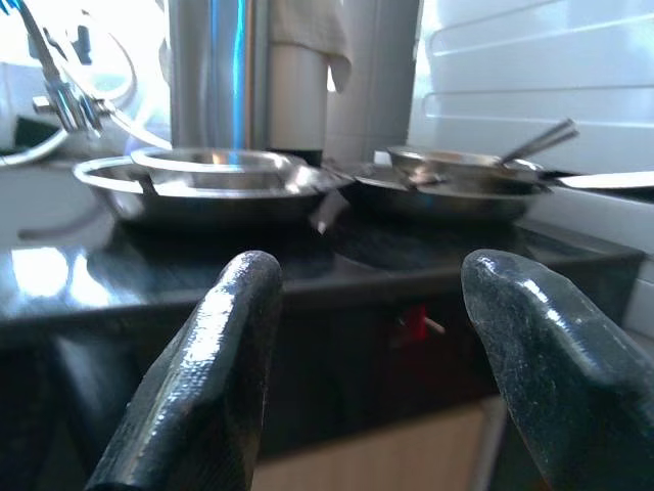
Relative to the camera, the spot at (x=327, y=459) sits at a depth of 256 mm.
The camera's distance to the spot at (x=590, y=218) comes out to 359 mm.
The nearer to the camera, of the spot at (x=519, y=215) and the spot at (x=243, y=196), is the spot at (x=243, y=196).
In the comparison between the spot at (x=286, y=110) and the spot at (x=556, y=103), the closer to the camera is the spot at (x=556, y=103).
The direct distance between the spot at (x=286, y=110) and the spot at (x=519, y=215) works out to 361 mm.
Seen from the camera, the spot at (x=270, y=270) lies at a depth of 90 mm.
